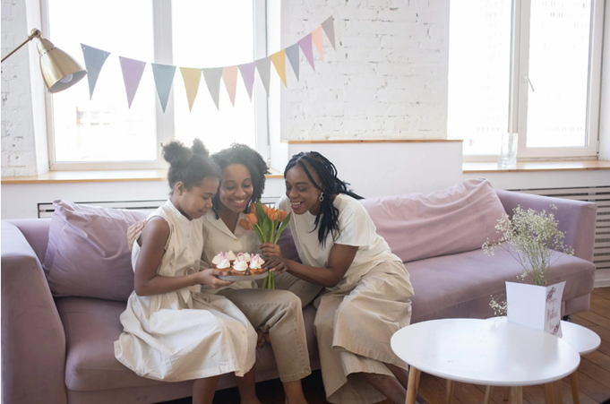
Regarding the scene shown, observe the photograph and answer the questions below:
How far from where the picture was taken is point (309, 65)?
3137 millimetres

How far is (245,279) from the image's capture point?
1.70m

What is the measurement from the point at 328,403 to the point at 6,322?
1.16 m

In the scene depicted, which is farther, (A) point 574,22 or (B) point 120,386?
(A) point 574,22

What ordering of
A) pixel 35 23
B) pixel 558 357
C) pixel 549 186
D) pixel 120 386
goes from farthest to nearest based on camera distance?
pixel 549 186 > pixel 35 23 > pixel 120 386 > pixel 558 357

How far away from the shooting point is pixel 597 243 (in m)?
3.49

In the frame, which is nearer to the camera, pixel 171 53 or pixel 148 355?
pixel 148 355

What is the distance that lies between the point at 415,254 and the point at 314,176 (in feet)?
3.00

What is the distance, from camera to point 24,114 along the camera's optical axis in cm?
271

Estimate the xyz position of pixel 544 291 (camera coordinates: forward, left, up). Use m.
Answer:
(1.51, -0.70, -0.26)

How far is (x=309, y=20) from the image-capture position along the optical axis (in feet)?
10.2

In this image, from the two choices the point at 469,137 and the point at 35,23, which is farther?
the point at 469,137

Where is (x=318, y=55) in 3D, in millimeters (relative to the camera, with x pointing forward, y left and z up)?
(3146, -81, 890)

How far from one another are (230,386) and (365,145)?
1.70m

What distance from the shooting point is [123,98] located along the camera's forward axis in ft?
10.1

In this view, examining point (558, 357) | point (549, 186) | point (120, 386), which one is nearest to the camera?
point (558, 357)

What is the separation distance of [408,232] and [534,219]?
112 cm

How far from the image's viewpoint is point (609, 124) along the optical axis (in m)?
3.90

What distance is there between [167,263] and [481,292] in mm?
1379

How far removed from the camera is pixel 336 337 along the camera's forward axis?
1813 mm

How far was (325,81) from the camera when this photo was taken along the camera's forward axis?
3.18 metres

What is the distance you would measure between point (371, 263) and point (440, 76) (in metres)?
1.82

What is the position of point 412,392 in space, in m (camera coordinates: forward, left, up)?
(1.51, -0.31, -0.55)
